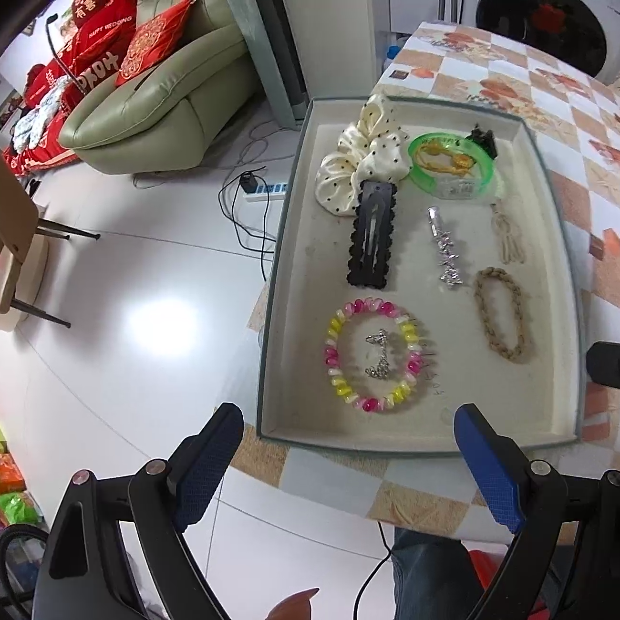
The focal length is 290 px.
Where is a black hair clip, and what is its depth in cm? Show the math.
Pixel: (369, 250)
Endpoints: (353, 232), (390, 236)
Apparent span = √((390 − 353)² + (236 − 232)²) = 37 px
Real span ≈ 2.6 cm
Distance = focal length × real span / apparent span = 290 × 2.6 / 37 = 20.4 cm
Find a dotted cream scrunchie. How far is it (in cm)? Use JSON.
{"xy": [372, 147], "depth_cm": 18.6}
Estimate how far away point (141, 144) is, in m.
0.662
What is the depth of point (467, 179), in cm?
19.8
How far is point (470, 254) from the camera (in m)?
0.202
